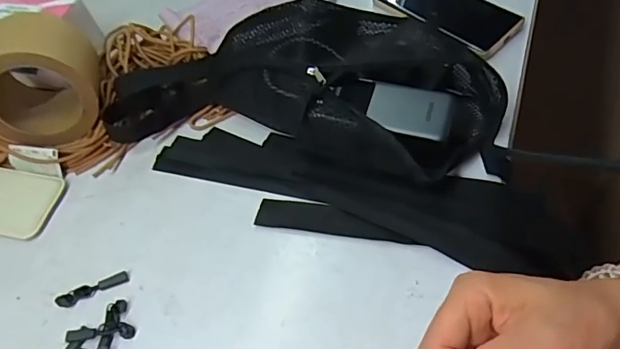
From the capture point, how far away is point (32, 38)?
1.575ft

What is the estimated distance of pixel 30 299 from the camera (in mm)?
411

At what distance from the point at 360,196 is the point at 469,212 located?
0.10 m

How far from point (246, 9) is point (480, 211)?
37.5cm

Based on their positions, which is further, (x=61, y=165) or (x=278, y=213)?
(x=61, y=165)

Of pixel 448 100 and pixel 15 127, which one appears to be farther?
pixel 15 127

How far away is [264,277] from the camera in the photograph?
0.40 meters

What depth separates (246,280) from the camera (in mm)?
401

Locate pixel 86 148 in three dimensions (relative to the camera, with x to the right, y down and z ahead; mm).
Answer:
(-223, -26, 488)

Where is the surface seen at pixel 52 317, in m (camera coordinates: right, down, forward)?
(-0.212, 0.118, 0.397)

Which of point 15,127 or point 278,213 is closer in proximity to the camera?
point 278,213

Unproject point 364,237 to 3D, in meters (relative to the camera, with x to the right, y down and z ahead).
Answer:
(0.047, 0.055, 0.404)

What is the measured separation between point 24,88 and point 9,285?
21.9cm

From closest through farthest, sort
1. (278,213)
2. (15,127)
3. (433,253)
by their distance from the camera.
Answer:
(433,253), (278,213), (15,127)

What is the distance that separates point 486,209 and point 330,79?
18.1 centimetres

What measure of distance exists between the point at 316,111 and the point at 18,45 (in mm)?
300

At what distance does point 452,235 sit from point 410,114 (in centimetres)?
11.0

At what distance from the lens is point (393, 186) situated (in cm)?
42.3

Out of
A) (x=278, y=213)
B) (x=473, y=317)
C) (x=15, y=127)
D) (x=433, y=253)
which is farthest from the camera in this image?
(x=15, y=127)

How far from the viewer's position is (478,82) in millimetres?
488

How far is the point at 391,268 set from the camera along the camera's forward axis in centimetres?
38.8

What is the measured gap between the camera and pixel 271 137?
48.0 cm

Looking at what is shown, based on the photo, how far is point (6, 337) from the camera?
0.39 meters
